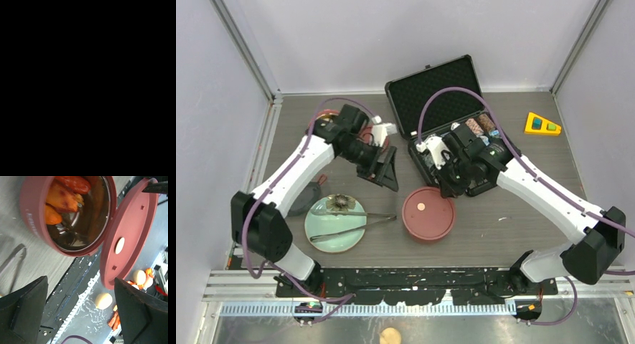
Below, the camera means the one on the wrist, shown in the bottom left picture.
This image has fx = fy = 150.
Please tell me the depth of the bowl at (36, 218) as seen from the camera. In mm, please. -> 192 millimeters
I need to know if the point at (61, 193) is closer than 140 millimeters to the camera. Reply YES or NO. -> NO
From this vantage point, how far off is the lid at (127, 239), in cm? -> 19.8 centimeters
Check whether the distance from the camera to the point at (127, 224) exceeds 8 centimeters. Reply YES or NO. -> YES
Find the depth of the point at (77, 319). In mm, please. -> 482 millimeters
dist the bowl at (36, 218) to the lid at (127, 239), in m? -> 0.120 meters
